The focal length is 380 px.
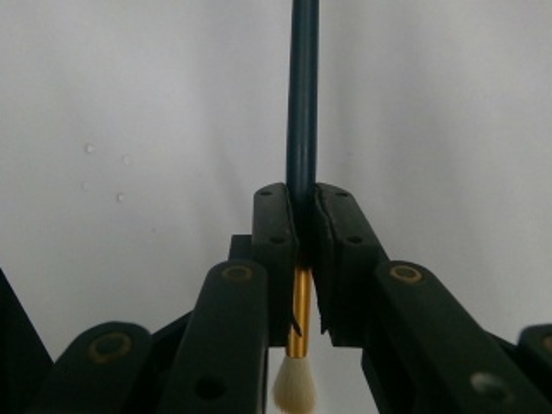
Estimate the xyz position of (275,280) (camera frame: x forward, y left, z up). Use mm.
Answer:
(75, 0, -15)

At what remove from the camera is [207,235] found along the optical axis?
152 mm

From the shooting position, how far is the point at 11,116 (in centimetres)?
14.5

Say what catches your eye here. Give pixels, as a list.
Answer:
- paintbrush [302,95]

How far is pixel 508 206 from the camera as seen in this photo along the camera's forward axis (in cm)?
15.5

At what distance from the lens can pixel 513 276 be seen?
0.159m

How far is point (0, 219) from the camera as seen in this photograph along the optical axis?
15.1 cm

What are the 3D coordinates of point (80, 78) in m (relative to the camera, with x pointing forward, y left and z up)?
(0.144, 0.076, 0.050)

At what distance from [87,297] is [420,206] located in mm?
143

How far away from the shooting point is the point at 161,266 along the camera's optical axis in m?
0.154

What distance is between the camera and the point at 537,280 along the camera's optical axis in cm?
15.9

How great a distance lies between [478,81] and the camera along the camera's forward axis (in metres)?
0.149

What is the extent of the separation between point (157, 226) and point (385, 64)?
0.111m

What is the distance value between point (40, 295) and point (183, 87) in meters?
0.105

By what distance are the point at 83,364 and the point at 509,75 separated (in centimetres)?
17.1
